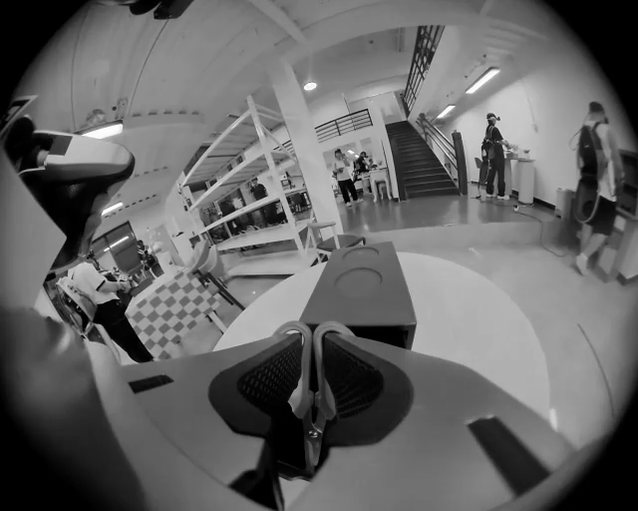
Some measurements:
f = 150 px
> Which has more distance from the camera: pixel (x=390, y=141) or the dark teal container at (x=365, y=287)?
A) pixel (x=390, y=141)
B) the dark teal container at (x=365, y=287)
A
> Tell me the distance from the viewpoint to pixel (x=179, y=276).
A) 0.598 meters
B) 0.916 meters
B
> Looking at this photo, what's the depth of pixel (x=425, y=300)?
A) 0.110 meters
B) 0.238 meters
B
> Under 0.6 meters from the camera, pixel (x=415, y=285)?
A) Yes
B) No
A
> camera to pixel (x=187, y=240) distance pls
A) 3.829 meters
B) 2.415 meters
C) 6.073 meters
A
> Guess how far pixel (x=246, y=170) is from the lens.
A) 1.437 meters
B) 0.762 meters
A
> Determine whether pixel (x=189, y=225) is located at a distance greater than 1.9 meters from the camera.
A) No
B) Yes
B
